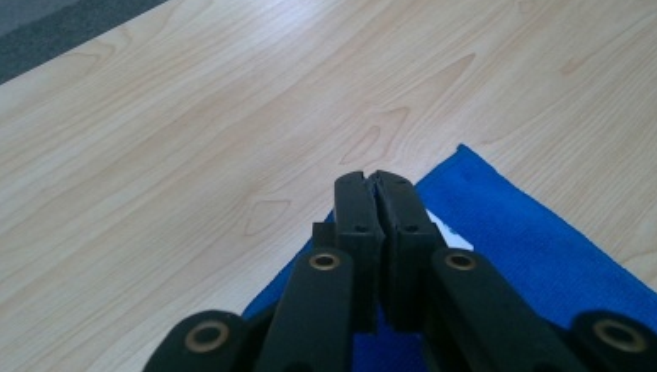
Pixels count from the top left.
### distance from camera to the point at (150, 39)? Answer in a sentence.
The z-distance from the camera to the point at (150, 39) is 25.9 cm.

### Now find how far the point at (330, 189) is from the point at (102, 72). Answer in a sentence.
The straight-line distance between the point at (102, 72) and the point at (330, 189) is 17.4 cm.

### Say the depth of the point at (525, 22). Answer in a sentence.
The photo places the point at (525, 22) at a depth of 27.7 cm.

